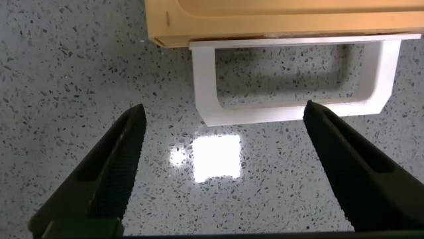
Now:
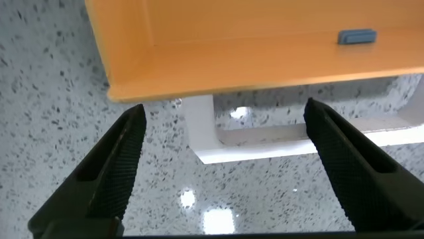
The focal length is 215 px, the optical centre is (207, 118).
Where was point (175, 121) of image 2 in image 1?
[195, 220]
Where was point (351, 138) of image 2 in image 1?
on the gripper
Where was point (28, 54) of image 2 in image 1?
hidden
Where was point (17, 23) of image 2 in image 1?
hidden
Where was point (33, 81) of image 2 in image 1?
hidden
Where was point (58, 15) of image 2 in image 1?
hidden
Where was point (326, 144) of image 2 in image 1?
on the gripper
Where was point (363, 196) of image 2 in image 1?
on the gripper
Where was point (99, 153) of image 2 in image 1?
on the gripper
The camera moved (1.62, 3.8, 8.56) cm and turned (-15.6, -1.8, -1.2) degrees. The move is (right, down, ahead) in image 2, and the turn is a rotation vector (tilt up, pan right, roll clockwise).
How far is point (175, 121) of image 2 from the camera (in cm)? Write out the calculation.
In image 1: (195, 220)
Lens distortion: small
With the camera's turn undone = (195, 220) rotated by (15.6, 1.8, 1.2) degrees = (201, 155)
Parallax in y = 155 - 121 = 34 px
Pixels from centre = 155 - 118 = 37 px
Depth = (focal length * move down - pixels from centre * move ahead) / parallax = (215 * 3.8 - 37 * 8.56) / 34 = (817 - 316.72) / 34 = 500.28 / 34 = 14.7 cm
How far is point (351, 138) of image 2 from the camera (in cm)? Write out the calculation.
In image 1: it moves with the camera, so can't triangulate
Estimated depth ≈ 8.3 cm
